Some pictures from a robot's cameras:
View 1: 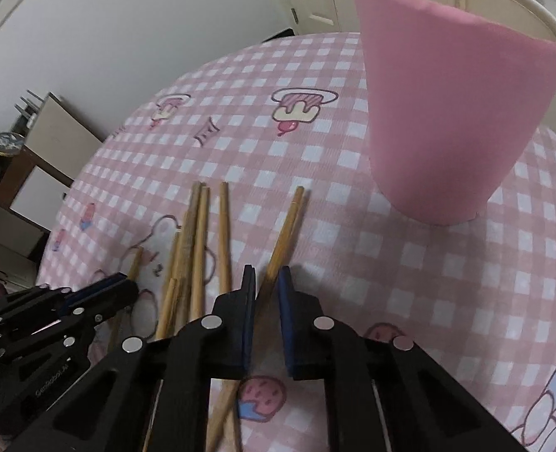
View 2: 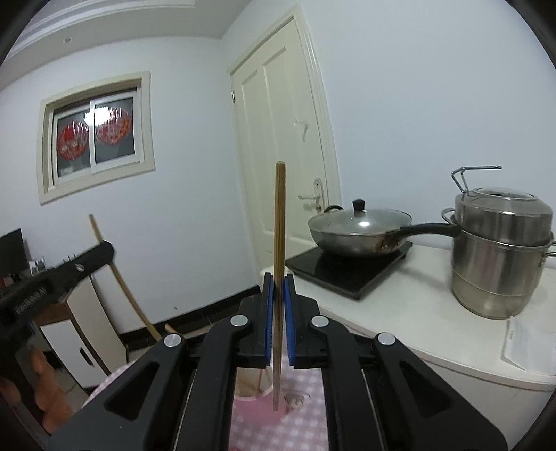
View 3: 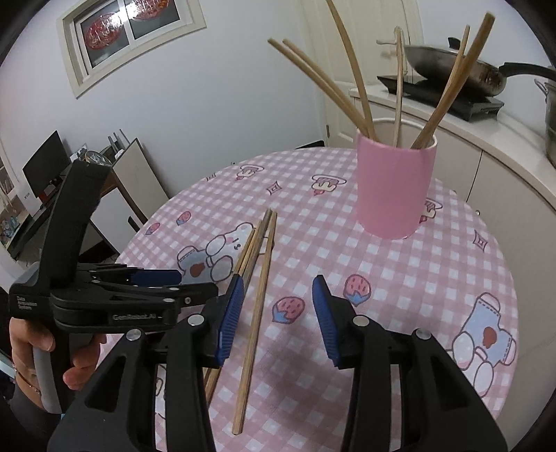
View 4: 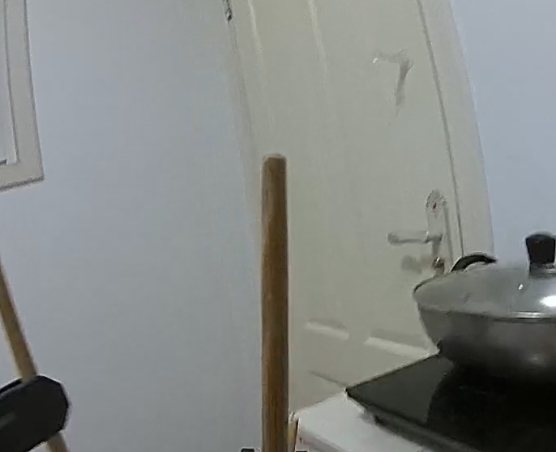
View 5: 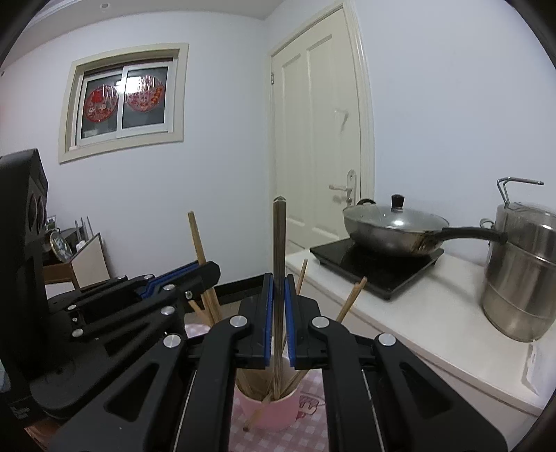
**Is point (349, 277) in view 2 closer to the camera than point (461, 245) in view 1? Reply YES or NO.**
NO

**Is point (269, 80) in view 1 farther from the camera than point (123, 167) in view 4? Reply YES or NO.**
NO

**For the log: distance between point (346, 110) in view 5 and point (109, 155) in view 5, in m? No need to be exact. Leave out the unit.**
1.53

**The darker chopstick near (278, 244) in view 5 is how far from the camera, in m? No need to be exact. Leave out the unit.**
0.11

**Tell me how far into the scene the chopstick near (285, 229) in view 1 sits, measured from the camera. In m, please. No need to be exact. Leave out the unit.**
0.14

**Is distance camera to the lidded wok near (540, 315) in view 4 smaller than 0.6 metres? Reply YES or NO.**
YES

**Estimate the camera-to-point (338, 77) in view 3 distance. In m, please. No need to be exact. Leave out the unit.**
1.11

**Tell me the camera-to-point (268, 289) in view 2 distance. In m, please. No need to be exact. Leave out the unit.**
0.10

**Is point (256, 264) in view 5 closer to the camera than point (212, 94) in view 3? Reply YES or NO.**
NO

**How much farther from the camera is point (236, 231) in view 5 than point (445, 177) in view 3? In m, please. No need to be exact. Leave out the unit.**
1.35

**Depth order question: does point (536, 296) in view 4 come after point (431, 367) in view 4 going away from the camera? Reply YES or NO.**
NO

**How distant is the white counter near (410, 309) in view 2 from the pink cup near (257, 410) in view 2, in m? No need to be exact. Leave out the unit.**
0.36

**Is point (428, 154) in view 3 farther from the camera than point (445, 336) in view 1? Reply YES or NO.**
YES

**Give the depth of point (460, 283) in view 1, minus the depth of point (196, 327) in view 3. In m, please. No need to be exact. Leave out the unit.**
0.03

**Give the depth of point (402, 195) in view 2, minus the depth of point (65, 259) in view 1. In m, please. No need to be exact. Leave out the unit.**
0.49

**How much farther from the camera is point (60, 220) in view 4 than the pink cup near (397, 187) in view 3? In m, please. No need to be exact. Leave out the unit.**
1.30

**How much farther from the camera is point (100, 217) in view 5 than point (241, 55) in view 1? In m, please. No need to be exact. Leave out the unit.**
0.92

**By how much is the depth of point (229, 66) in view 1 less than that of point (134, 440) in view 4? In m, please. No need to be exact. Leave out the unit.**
1.28

